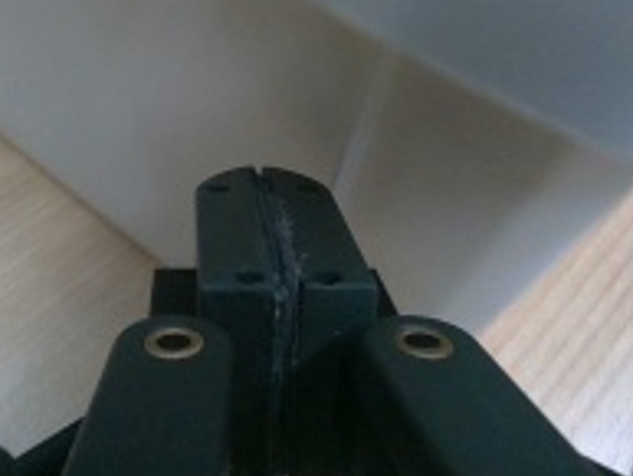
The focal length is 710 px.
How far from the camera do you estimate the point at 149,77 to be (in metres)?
0.116

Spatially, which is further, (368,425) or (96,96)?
(96,96)

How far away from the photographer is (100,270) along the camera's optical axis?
0.177m

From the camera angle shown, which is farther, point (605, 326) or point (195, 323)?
point (605, 326)

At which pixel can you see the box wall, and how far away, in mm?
(152,44), 106 mm

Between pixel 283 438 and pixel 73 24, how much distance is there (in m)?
0.089

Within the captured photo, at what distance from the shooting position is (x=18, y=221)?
18.0 centimetres

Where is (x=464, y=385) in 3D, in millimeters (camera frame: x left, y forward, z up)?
(-13, 71, -14)

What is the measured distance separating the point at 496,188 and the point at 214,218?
0.035 metres

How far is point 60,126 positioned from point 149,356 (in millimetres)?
109

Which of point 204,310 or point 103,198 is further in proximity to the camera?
point 103,198

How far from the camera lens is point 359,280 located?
82 millimetres

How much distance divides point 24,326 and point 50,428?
0.026 meters

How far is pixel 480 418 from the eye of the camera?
0.219ft

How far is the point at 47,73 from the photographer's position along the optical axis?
149mm

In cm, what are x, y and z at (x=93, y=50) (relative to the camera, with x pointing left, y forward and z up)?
(4.3, 13.3, 3.7)

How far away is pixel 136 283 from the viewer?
0.177 m

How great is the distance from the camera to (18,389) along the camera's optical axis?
15.8cm
